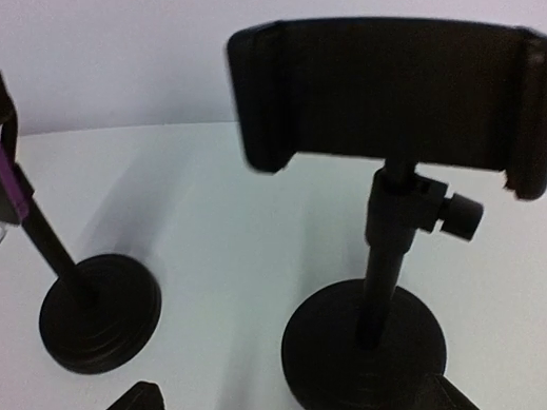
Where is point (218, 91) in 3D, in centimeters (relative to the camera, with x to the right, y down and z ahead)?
(-7.8, -16.2, 49.5)

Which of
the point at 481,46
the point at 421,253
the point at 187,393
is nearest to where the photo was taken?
the point at 481,46

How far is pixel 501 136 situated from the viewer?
0.069 m

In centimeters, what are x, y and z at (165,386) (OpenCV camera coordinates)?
(-7.6, 12.5, 22.3)

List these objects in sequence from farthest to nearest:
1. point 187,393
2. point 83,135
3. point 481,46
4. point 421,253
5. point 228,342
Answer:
1. point 83,135
2. point 421,253
3. point 228,342
4. point 187,393
5. point 481,46

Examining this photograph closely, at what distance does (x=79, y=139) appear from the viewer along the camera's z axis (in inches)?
20.35

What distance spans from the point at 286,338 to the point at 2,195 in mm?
196

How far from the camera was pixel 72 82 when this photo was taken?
51.2cm

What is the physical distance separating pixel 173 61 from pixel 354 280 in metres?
0.389

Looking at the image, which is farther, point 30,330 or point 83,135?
point 83,135

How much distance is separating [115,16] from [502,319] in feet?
1.865

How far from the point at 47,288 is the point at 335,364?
27.2 cm

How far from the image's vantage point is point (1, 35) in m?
0.458

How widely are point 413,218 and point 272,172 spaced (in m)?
0.063

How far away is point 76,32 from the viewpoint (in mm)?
451

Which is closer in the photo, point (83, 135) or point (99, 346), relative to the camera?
point (99, 346)

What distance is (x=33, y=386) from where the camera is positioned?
22.1 centimetres

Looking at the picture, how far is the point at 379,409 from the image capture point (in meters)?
0.185

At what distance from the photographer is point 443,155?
7.8 centimetres

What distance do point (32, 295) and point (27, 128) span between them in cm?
45.5

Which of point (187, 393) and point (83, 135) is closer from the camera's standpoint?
point (187, 393)

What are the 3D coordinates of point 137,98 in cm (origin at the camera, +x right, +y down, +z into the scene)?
(-21.1, -16.5, 52.0)

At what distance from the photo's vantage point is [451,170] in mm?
370
